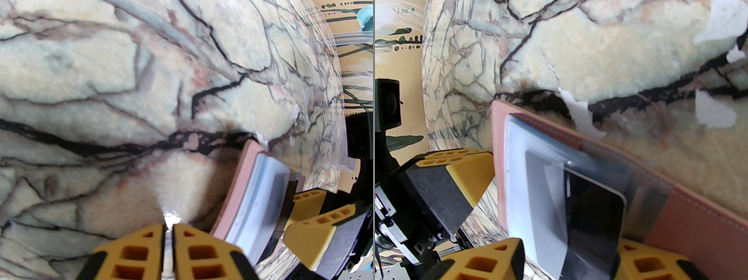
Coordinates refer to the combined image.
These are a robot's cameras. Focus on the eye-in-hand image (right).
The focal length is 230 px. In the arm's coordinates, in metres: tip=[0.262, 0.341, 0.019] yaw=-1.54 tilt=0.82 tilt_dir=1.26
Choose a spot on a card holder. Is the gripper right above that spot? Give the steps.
Card holder: at (708, 226)
Spot straight below the gripper: (574, 230)
Error right in the image ≈ 0.053 m
Error up in the image ≈ 0.017 m
Image right, in the arm's axes = (cos(yaw), sin(yaw)) = (cos(-1.54), sin(-1.54)) = (0.031, -1.000)
Image up, in the arm's axes = (-sin(yaw), cos(yaw)) = (1.000, 0.031)
Move = error right × image right + error up × image up = 0.053 × (0.031, -1.000) + 0.017 × (1.000, 0.031) = (0.019, -0.052) m
New position = tip + move = (0.262, 0.341) + (0.019, -0.052) = (0.281, 0.289) m
Distance to move = √(0.019² + (-0.052)²) = 0.055 m
Lined up (within 0.02 m)? 0.055 ≥ 0.02, so no
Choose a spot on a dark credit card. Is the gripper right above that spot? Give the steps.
Dark credit card: at (591, 214)
Spot straight below the gripper: (574, 230)
Error right in the image ≈ 0.008 m
Error up in the image ≈ 0.014 m
Image right, in the arm's axes = (cos(yaw), sin(yaw)) = (cos(-1.54), sin(-1.54)) = (0.031, -1.000)
Image up, in the arm's axes = (-sin(yaw), cos(yaw)) = (1.000, 0.031)
Move = error right × image right + error up × image up = 0.008 × (0.031, -1.000) + 0.014 × (1.000, 0.031) = (0.014, -0.008) m
New position = tip + move = (0.262, 0.341) + (0.014, -0.008) = (0.276, 0.333) m
Distance to move = √(0.014² + (-0.008)²) = 0.016 m
Lined up (within 0.02 m)? 0.016 < 0.02, so yes
